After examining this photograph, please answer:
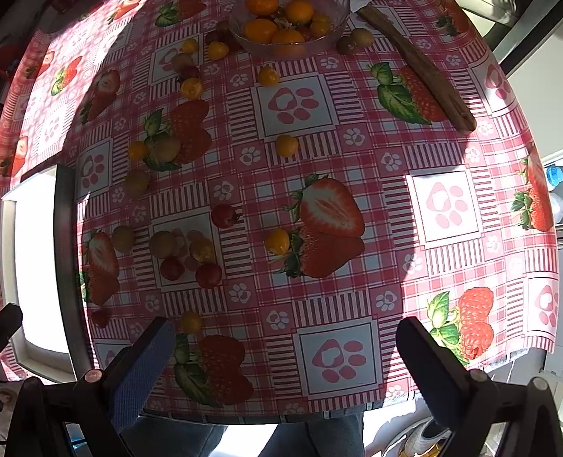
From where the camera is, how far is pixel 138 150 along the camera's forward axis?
0.237 metres

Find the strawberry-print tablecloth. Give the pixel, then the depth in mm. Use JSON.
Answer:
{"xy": [444, 205], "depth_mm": 210}

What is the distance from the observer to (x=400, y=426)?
2.183ft

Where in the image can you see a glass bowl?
(291, 50)

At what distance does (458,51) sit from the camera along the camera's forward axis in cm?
20.9

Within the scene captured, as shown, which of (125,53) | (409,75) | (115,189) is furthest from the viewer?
(125,53)

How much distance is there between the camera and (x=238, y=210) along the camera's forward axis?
231 millimetres

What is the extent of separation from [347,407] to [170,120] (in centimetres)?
34.2

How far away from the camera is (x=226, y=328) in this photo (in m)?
0.225

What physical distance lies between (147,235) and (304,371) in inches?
7.96

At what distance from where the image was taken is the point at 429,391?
0.067 m

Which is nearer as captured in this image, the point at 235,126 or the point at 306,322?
the point at 306,322

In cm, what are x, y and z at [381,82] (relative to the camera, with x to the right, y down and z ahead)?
(10.1, -15.2, 22.6)

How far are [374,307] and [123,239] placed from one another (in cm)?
24.6

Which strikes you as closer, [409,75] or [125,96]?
[409,75]

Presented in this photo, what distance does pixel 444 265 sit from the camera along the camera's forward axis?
0.205 meters

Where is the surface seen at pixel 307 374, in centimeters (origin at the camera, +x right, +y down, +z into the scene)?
(2.3, 13.2, 21.1)

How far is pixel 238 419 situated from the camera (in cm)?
21.0

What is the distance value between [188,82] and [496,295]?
38.0cm
